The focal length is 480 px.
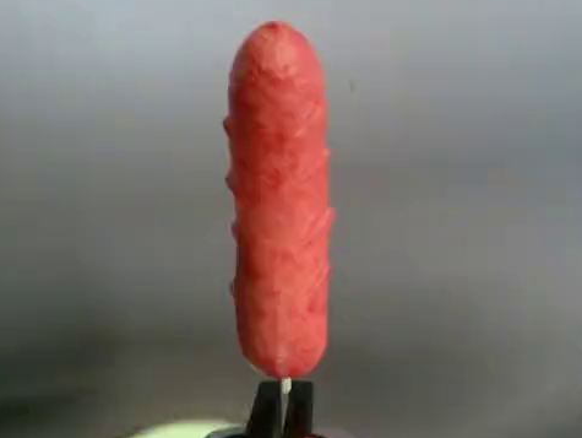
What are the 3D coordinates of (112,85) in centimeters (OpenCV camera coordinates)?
(-11.5, -8.6, 31.7)

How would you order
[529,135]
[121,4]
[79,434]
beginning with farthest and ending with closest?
[79,434] > [529,135] > [121,4]

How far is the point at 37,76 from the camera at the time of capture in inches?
12.40

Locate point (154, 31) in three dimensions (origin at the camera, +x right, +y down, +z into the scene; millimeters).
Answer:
(-85, -118, 312)

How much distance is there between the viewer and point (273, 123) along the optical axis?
12.3 centimetres

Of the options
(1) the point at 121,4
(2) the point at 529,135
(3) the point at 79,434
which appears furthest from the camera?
(3) the point at 79,434

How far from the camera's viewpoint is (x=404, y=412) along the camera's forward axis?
0.37 metres

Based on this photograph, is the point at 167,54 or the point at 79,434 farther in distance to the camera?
the point at 79,434

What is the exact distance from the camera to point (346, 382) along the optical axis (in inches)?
14.42

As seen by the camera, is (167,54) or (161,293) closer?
(167,54)

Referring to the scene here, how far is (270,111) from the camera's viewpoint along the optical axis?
0.401 ft

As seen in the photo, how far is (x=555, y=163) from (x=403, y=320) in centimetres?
16.0

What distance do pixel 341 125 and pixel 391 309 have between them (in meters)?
0.14

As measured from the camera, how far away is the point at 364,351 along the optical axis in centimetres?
36.2

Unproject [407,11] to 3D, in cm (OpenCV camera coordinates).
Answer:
(7.6, -13.4, 31.5)

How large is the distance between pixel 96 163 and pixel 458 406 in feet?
1.09

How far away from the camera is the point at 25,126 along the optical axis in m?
0.32

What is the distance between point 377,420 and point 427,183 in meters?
0.20

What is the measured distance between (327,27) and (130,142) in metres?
0.15

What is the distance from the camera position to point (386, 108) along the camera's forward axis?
326 millimetres

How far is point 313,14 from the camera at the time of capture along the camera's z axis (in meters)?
0.31

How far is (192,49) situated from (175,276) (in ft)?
0.51

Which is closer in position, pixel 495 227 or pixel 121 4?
pixel 121 4
